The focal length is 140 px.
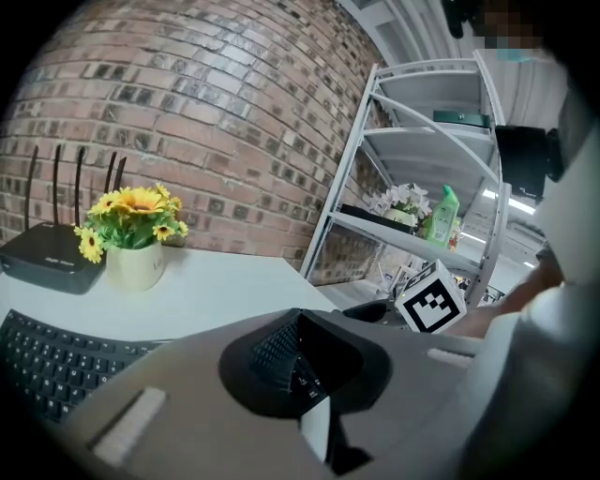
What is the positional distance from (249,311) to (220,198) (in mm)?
326

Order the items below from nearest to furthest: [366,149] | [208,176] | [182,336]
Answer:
1. [182,336]
2. [208,176]
3. [366,149]

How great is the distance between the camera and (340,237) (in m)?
0.815

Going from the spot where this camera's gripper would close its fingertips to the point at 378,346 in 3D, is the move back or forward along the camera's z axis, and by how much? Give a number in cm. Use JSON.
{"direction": "back", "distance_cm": 6.0}

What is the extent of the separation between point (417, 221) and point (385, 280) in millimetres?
788

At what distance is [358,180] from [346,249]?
43.8 cm

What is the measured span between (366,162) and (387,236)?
0.541m

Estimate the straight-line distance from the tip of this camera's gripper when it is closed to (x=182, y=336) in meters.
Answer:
0.198

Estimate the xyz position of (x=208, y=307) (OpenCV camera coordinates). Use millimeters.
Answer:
(-165, 124, 217)

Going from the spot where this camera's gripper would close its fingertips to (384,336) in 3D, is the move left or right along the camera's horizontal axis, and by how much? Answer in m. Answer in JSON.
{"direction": "right", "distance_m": 0.035}

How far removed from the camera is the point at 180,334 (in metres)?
0.145

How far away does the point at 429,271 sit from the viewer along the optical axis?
14.0cm

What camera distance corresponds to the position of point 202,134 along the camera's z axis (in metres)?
0.287

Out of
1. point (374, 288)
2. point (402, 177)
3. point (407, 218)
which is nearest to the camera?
point (407, 218)

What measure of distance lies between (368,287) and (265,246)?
3.228 ft

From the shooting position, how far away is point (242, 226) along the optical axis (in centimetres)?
45.5

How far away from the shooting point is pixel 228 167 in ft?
1.191

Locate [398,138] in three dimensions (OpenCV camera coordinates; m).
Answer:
(0.425, -0.435, 0.453)

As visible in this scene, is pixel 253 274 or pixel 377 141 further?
pixel 377 141

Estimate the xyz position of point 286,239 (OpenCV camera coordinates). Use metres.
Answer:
(-0.054, -0.001, 0.584)

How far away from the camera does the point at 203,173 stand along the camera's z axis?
33.0cm

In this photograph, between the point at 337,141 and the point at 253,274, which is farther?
the point at 337,141

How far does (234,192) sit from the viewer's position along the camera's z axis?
0.402m

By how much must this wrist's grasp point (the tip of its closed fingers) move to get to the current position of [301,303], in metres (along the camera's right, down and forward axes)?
(-0.003, 0.108, 0.231)

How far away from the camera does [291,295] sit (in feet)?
1.183

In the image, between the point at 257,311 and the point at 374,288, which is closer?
the point at 257,311

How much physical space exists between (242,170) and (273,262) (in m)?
0.337
